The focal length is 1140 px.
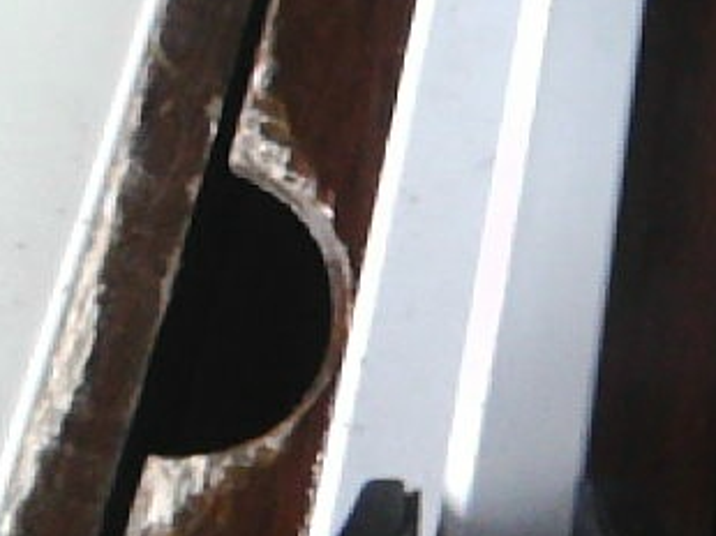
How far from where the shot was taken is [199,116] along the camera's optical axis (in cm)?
16.8

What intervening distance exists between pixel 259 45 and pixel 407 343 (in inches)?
2.23

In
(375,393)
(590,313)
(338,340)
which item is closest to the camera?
(590,313)

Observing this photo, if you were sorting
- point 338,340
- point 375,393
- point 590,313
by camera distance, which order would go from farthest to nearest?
point 338,340
point 375,393
point 590,313

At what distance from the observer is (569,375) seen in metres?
0.107

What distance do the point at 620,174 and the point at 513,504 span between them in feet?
0.118

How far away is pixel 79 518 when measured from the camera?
15.5 cm

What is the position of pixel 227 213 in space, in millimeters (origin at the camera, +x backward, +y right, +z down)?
(-170, -19, -8)

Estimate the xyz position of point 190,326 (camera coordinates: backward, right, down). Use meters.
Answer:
(-0.166, -0.023, 0.008)

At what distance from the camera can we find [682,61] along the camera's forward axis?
0.183 metres

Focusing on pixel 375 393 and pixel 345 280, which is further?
pixel 345 280

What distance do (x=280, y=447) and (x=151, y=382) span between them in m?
0.020

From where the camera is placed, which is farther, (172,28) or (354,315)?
(172,28)

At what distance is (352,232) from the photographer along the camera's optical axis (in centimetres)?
16.7

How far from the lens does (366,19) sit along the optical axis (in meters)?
0.176

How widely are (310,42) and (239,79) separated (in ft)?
0.040

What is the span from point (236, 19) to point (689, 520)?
10.1 cm

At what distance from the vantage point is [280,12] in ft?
0.572

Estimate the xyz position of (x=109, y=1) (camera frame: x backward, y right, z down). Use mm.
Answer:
(-175, -36, -40)

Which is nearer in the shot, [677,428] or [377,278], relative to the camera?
[377,278]

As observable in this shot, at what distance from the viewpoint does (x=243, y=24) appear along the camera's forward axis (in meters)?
0.174

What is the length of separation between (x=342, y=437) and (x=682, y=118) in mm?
81

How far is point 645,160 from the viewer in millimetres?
176
